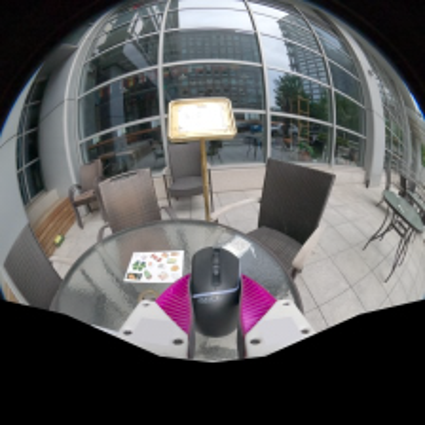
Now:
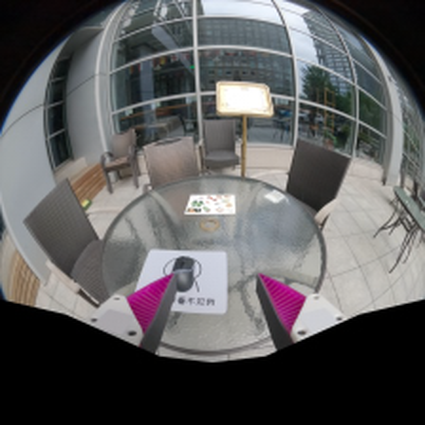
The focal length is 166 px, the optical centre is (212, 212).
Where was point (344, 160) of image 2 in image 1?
[325, 178]
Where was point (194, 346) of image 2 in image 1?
out of view
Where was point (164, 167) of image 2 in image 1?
[121, 206]
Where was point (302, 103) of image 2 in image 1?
[274, 115]
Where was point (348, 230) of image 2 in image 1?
[334, 248]
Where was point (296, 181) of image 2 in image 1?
[270, 209]
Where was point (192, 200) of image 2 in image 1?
[134, 260]
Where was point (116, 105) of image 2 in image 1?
[84, 133]
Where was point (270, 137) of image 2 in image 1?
[243, 155]
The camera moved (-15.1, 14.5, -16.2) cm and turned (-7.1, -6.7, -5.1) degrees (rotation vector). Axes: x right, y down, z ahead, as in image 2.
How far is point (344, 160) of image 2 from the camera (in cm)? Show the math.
Same point in image 1: (325, 178)
Lens distortion: too large to triangulate
Depth ≈ 88.4 cm
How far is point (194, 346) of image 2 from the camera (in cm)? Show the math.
Same point in image 1: out of view, so can't triangulate
Depth ≈ 29.2 cm
